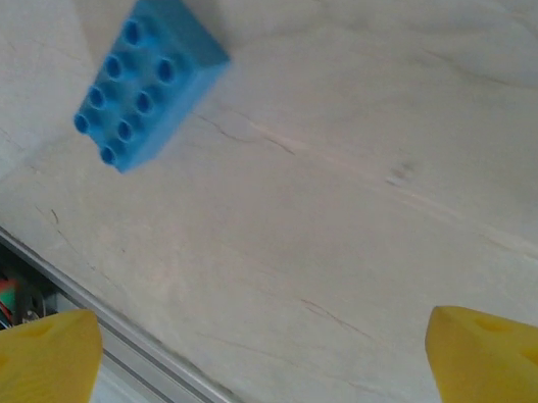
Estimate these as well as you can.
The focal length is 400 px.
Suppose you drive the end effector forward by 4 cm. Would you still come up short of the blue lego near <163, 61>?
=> yes
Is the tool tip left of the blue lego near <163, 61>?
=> no
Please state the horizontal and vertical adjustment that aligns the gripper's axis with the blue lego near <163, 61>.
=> left: 3.1 cm, up: 4.9 cm
